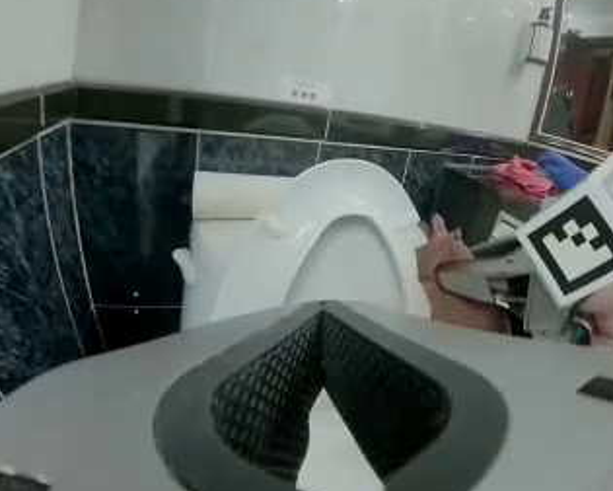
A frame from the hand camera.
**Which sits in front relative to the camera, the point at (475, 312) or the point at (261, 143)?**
point at (475, 312)

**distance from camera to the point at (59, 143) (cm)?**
37.2

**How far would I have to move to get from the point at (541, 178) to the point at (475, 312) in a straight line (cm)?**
58.7

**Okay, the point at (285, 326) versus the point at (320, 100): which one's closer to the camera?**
point at (285, 326)

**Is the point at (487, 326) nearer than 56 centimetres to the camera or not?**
Yes

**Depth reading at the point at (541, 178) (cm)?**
60.5

